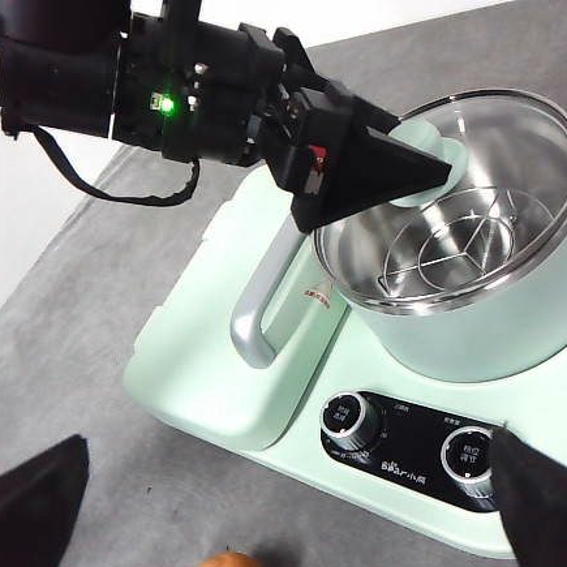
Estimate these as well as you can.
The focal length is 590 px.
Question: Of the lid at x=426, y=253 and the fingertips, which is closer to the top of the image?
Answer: The lid at x=426, y=253

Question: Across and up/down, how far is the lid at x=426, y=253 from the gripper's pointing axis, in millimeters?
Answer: Right: 90 millimeters, down: 31 millimeters

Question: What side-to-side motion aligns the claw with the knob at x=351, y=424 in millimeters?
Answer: Right: 39 millimeters

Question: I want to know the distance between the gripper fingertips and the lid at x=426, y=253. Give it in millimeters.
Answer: ~281 millimeters

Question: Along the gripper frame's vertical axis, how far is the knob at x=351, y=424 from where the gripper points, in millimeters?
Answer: Down: 125 millimeters

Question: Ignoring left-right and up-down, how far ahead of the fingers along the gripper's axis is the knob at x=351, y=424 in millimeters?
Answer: ~209 millimeters

